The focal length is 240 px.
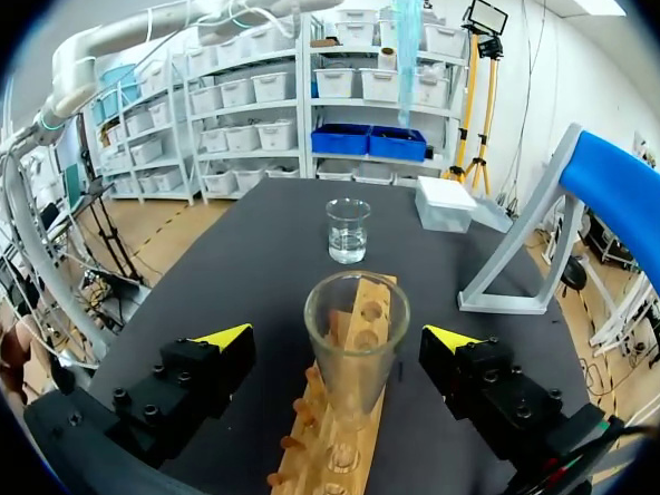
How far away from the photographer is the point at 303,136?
1.666 m

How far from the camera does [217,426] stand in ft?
0.548

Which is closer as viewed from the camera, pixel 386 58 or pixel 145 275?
pixel 386 58

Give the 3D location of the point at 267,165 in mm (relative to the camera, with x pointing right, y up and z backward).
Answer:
(-627, 806, -2173)

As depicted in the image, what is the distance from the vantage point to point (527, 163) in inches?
67.21

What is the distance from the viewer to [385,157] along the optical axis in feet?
5.176

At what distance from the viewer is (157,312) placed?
0.278 m

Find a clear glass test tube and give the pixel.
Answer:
[355,342]

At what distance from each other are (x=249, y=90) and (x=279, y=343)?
203.4 cm

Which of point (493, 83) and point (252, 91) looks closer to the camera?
point (493, 83)

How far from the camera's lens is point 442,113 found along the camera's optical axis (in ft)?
4.352

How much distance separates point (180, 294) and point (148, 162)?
304.0cm

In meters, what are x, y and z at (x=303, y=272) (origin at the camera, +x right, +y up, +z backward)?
(-0.039, -0.037, -0.351)

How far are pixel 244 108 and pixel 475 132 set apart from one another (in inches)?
80.68

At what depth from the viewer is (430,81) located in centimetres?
118.7

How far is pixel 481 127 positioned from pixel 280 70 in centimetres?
197.3

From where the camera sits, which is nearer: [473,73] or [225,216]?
[225,216]

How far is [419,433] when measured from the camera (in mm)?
161
